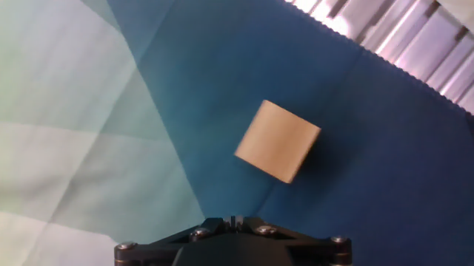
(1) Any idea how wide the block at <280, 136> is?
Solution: 5.9 centimetres.
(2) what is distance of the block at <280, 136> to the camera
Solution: 32.1 centimetres.
